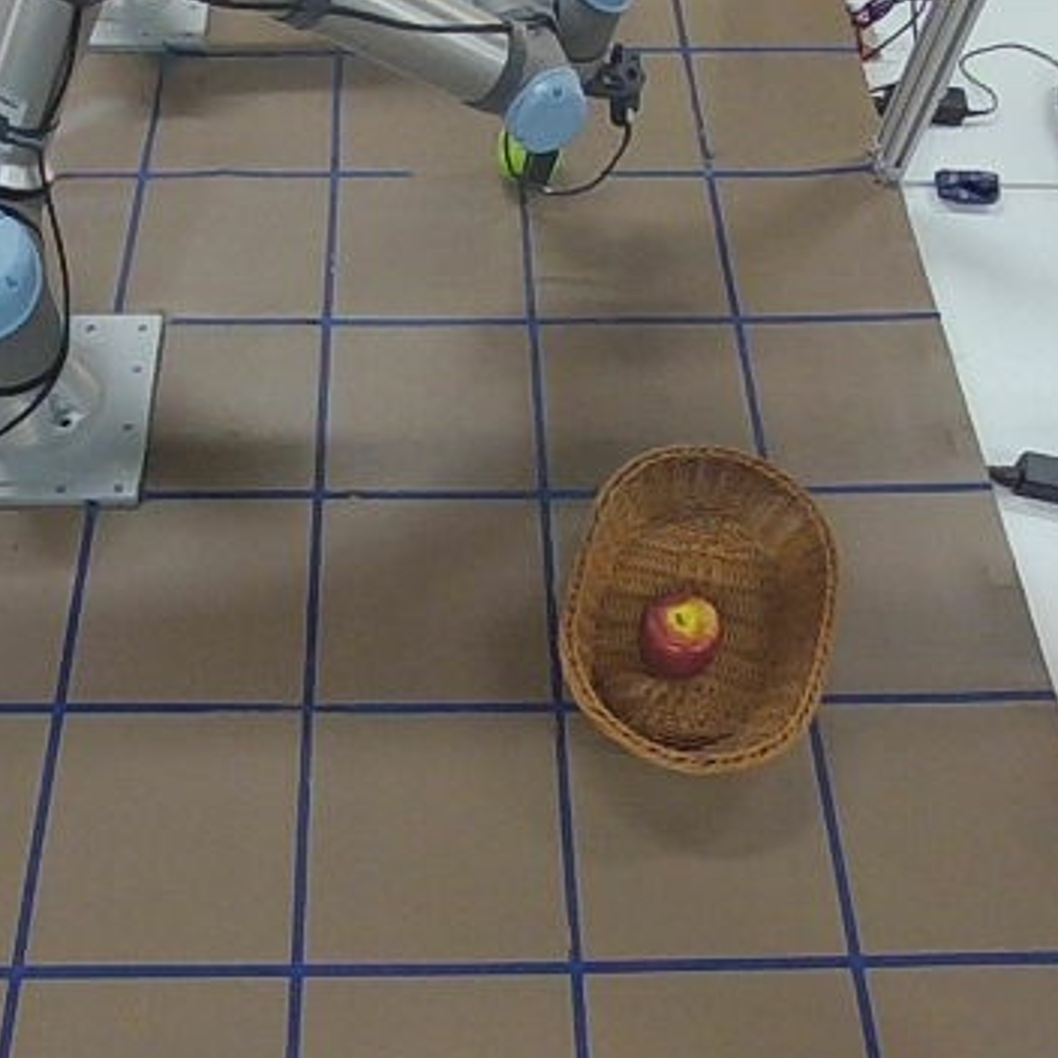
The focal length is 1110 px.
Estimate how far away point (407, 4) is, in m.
0.905
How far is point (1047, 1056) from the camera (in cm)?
90.7
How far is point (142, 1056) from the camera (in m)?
0.914
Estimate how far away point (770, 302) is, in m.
1.311
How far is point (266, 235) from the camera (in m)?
1.368
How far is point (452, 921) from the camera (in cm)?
96.7
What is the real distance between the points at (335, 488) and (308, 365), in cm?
17.0
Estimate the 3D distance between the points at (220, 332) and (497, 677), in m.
0.533
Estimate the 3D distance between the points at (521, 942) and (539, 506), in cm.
44.4
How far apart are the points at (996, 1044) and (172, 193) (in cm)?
126.5
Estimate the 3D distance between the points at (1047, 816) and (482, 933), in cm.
52.4
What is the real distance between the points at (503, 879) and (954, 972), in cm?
38.7
